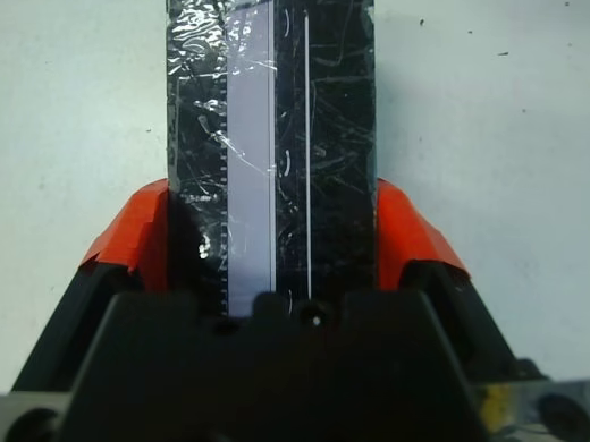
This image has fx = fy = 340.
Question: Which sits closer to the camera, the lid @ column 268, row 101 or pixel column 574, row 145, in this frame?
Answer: the lid @ column 268, row 101

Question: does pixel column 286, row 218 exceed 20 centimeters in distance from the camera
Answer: no

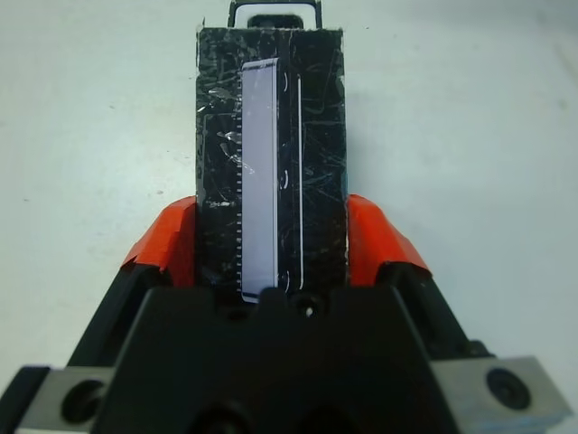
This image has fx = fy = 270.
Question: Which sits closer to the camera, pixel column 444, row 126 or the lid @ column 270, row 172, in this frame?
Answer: the lid @ column 270, row 172

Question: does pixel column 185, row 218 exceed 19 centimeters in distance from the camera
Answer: no

